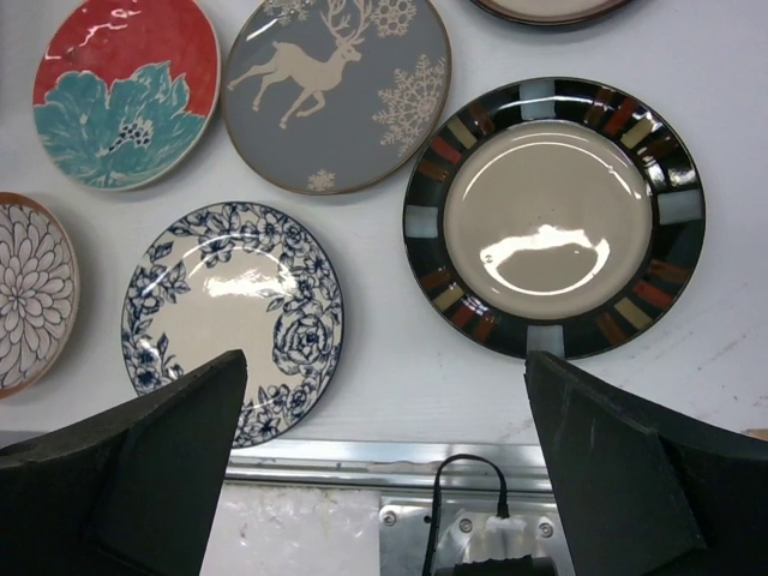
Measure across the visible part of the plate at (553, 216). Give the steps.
Actual size ≈ 22.0 cm
Opposite edges: (403, 217), (703, 217)
Size in the image = 703 − 403 = 300 px
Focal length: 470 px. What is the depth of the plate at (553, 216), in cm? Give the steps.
Depth = focal length × actual size / size in the image = 470 × 22.0 / 300 = 34.5 cm
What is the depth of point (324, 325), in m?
0.41
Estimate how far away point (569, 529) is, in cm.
11.6
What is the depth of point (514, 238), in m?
0.38
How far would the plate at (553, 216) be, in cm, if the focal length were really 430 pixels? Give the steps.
Depth = focal length × actual size / size in the image = 430 × 22.0 / 300 = 31.5 cm
